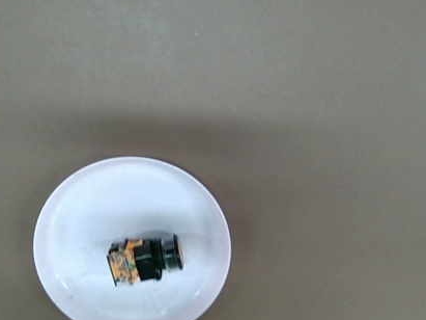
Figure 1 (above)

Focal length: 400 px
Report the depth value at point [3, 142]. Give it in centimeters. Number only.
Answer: 34.6
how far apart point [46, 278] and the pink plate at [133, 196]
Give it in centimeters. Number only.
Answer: 11.3
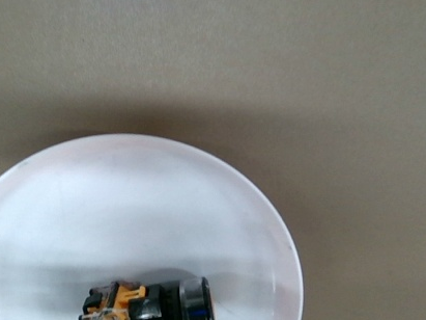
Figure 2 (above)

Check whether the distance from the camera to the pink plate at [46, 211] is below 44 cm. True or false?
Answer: true
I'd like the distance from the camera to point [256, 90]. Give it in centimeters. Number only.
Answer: 20.3
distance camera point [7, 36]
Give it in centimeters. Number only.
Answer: 18.2
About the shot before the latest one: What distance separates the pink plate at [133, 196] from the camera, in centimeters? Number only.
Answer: 36.6
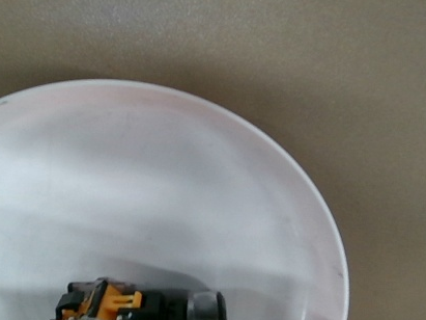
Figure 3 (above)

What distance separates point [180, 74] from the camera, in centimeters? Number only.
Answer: 14.7
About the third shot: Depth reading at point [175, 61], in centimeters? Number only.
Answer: 14.6
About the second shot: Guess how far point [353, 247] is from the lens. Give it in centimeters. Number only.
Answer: 22.6
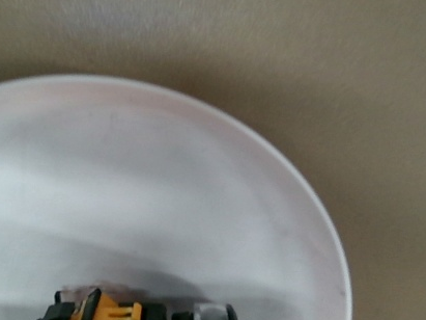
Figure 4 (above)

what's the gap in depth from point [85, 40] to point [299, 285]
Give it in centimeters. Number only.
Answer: 2.5
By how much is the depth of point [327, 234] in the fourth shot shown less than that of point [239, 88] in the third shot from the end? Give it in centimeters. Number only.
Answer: 6.3
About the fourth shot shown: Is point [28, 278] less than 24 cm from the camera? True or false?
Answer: true
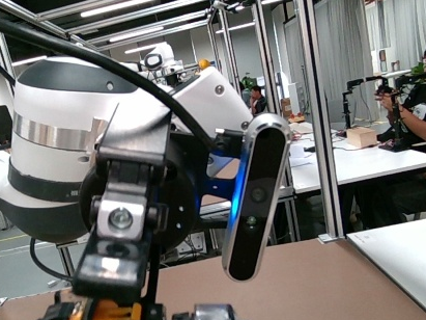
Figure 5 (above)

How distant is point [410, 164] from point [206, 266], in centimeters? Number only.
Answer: 134.2
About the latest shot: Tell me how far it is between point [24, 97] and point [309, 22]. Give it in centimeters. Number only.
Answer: 105.5
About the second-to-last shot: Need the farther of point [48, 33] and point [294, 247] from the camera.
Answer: point [294, 247]
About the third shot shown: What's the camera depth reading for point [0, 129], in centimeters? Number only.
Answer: 13.3
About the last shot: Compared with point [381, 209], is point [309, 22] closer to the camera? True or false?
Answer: true
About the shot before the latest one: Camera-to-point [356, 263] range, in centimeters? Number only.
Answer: 15.5
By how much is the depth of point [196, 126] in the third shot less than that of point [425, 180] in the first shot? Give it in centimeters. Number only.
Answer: 25.9
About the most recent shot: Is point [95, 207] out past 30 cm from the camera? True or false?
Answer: false
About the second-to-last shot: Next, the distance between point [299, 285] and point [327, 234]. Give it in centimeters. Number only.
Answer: 2.3
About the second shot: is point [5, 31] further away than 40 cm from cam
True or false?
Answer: false
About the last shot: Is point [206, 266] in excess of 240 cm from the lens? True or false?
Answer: false
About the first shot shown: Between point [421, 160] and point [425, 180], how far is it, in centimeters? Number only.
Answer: 2.0
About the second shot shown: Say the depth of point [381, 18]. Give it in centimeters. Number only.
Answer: 20.4
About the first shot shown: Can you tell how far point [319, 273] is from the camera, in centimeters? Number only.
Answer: 40.7
